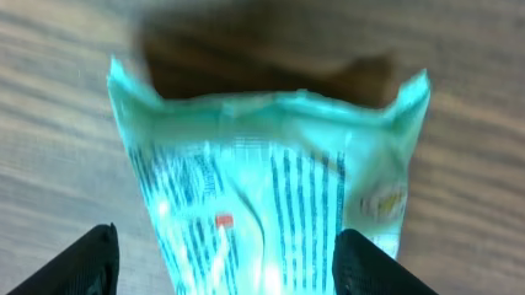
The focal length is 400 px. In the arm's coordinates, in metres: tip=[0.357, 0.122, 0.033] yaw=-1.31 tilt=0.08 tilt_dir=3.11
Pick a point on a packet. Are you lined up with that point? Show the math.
Packet: at (271, 170)
Where the gripper would land: (230, 214)
Offset right in the picture ≈ 0.009 m
Offset up in the picture ≈ 0.015 m
Picture right, in the arm's axes = (cos(yaw), sin(yaw)) = (cos(-1.31), sin(-1.31)) = (0.258, -0.966)
Picture up, in the arm's axes = (-sin(yaw), cos(yaw)) = (0.966, 0.258)
Move = offset right × picture right + offset up × picture up = 0.009 × (0.258, -0.966) + 0.015 × (0.966, 0.258) = (0.017, -0.005) m
Goal = tip + move = (0.357, 0.122) + (0.017, -0.005) = (0.374, 0.117) m
Distance to move = √(0.017² + (-0.005)²) = 0.018 m
Lined up (within 0.02 m)? 0.018 < 0.02, so yes
